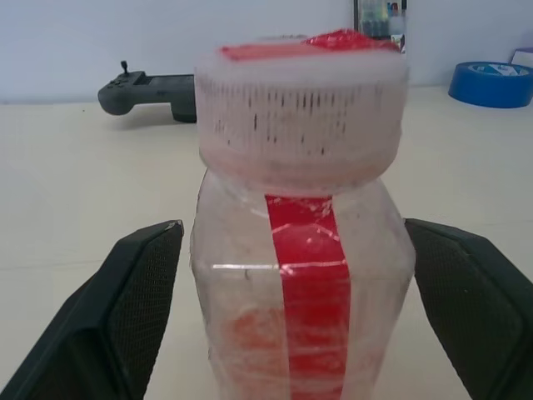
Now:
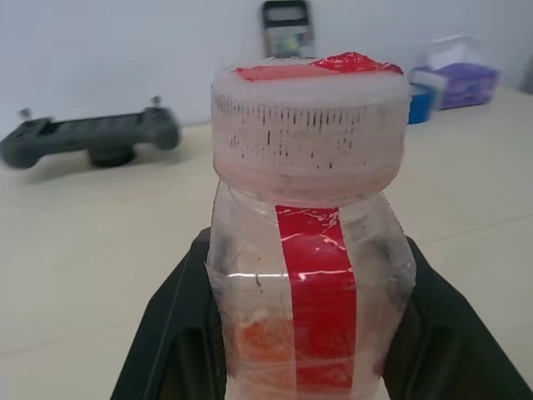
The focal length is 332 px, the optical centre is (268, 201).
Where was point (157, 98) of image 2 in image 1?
hidden
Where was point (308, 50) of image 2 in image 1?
[399, 20]
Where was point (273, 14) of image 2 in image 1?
out of view
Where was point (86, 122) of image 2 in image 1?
[175, 77]
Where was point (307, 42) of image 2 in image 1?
[400, 12]
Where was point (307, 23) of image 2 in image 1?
out of view
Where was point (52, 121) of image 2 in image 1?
[145, 75]
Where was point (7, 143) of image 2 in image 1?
[108, 89]
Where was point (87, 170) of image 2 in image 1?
[171, 122]
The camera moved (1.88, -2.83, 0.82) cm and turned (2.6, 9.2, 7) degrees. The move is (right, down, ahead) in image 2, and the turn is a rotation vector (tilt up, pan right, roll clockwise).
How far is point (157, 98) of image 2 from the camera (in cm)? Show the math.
In image 1: hidden, so can't triangulate
Depth ≈ 44.5 cm
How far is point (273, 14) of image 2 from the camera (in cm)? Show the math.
In image 1: out of view, so can't triangulate
Depth ≈ 52.1 cm
